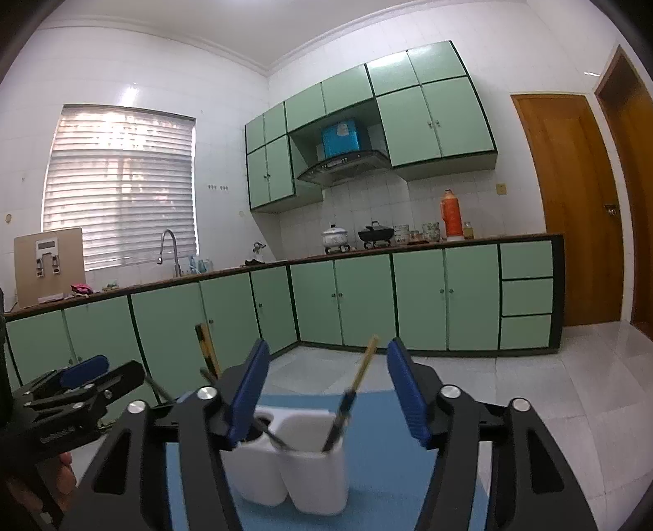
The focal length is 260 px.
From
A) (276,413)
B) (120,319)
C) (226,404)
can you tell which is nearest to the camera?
(226,404)

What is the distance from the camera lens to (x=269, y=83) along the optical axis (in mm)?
2888

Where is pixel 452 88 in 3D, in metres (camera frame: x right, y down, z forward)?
(0.907, -1.301, 1.343)

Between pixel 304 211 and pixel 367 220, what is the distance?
2.485 ft

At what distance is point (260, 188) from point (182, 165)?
84.1 cm

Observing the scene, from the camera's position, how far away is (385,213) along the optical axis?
2.25 meters

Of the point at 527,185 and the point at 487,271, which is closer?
the point at 487,271

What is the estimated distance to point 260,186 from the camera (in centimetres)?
246.8

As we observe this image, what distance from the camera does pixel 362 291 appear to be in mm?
1856

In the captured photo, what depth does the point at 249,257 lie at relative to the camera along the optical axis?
8.306 feet

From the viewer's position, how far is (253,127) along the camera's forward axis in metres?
2.47

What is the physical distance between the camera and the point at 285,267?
2.22 m

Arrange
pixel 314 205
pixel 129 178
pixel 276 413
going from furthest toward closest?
1. pixel 314 205
2. pixel 129 178
3. pixel 276 413

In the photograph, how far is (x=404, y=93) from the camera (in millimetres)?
1553

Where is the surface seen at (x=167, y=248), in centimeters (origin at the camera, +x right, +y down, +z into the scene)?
(-130.4, -15.0, 179.5)

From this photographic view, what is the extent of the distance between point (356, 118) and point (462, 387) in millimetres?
2244

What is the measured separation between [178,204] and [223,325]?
3.781ft

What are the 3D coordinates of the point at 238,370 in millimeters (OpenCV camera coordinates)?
(-38, 45, 98)

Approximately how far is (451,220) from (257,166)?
6.452 ft

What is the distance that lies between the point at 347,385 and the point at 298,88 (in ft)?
10.63

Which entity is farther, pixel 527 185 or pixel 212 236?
pixel 212 236

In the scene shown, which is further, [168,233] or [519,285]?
[168,233]

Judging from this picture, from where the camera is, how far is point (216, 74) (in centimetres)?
219.4
